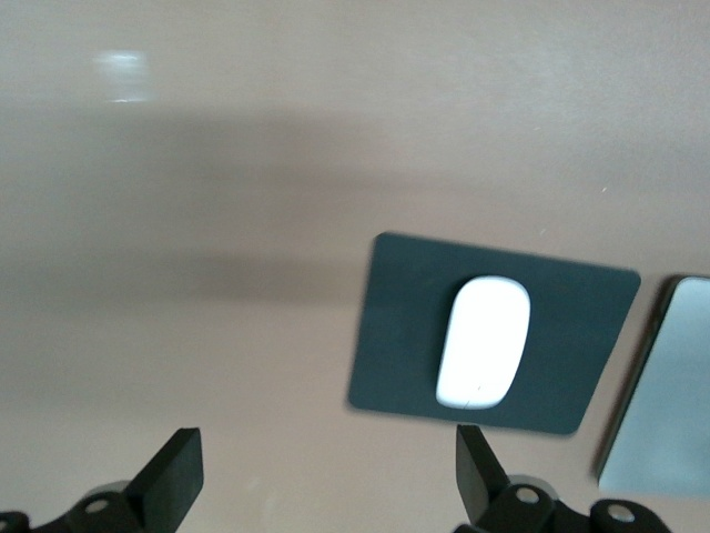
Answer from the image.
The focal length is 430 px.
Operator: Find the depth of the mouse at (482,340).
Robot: 32.3 cm
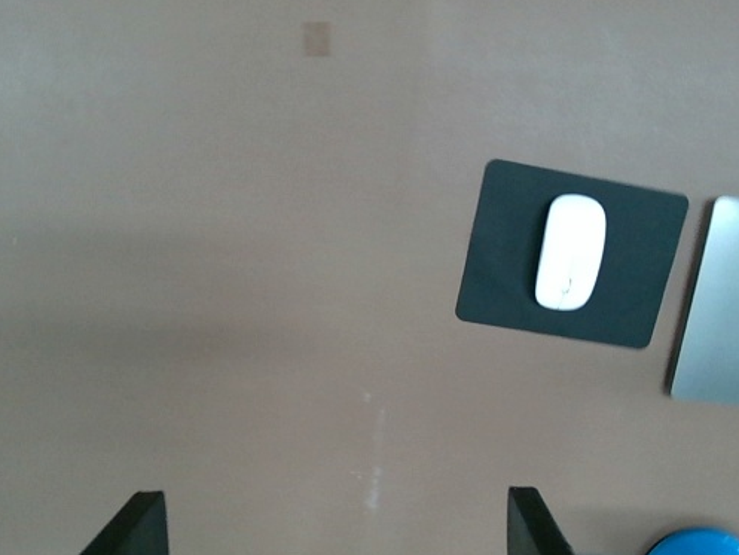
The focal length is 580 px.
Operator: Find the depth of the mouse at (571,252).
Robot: 55.0 cm
